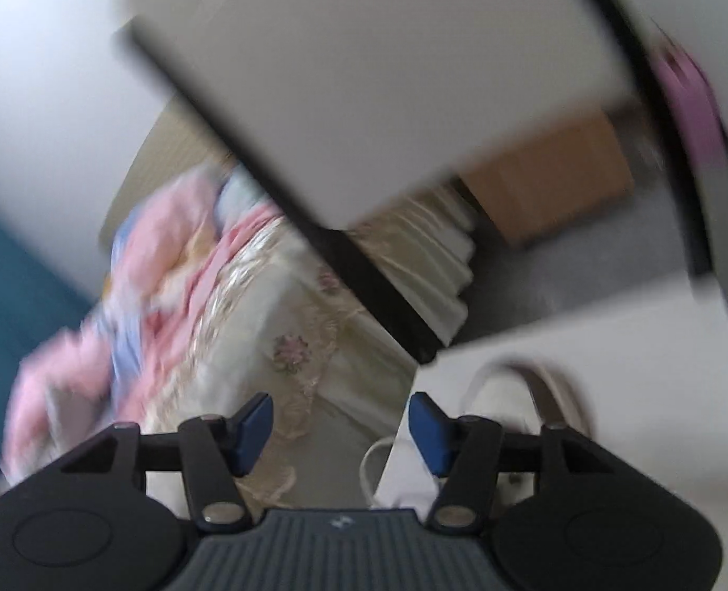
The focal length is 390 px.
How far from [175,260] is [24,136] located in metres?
1.874

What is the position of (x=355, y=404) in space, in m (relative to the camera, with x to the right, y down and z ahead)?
(-0.012, 0.156, 0.550)

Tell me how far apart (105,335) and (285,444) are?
25.61 inches

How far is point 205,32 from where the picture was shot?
25.9 centimetres

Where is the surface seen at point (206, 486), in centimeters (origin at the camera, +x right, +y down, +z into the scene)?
(-2.8, 3.4, 6.1)

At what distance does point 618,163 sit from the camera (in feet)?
2.498

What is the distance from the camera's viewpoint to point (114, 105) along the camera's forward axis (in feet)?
4.485

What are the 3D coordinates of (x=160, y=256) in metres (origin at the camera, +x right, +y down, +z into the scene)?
(-0.539, -0.107, 0.942)

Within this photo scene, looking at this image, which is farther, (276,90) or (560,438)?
(276,90)

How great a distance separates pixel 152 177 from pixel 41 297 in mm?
1800

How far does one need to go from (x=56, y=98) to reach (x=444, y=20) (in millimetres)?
2151

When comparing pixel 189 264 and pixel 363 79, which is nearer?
pixel 363 79

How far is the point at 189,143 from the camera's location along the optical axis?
4.363 ft

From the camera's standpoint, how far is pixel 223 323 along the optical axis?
20.84 inches

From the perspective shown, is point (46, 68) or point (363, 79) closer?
point (363, 79)

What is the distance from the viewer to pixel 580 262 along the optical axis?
0.886 m

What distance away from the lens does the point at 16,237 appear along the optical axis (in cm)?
220.6

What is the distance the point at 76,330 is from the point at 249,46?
3.049 metres

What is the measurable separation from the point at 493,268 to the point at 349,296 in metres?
0.635

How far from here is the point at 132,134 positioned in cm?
147.0

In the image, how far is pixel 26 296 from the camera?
2.169m

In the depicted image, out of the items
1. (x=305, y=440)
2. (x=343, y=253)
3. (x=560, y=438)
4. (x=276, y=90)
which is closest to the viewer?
(x=560, y=438)

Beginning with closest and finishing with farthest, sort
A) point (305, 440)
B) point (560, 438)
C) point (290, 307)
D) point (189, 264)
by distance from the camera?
point (560, 438) → point (305, 440) → point (290, 307) → point (189, 264)
